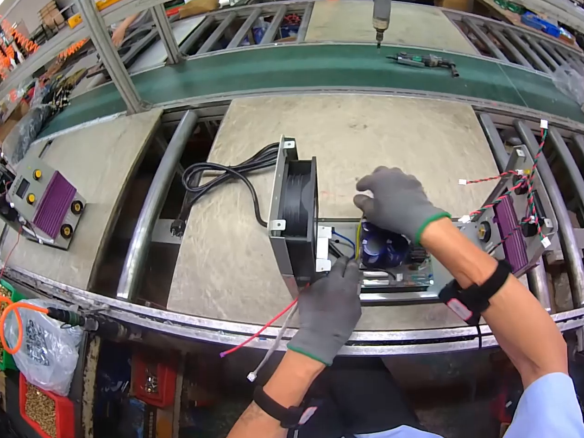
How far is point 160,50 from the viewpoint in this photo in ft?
3.645

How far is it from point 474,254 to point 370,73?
2.313 ft

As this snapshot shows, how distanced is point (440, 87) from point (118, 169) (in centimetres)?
98.4

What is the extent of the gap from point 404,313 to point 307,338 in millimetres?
181

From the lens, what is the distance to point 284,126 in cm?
67.5

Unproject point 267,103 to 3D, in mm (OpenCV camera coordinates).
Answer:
(-73, -317, 736)

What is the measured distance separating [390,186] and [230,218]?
34.1cm

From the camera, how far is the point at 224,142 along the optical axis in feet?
2.232

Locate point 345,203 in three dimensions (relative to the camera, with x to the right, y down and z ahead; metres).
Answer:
(0.106, -0.032, 0.558)

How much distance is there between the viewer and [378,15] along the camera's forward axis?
0.518m

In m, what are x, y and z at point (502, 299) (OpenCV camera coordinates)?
(0.230, 0.091, 0.241)

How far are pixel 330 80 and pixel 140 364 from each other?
1079 mm

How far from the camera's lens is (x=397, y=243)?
0.405m

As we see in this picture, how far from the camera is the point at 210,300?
0.491m

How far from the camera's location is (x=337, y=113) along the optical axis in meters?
0.677

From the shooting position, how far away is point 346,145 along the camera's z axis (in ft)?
2.040

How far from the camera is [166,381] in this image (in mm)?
710

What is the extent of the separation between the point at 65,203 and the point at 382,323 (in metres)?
0.774
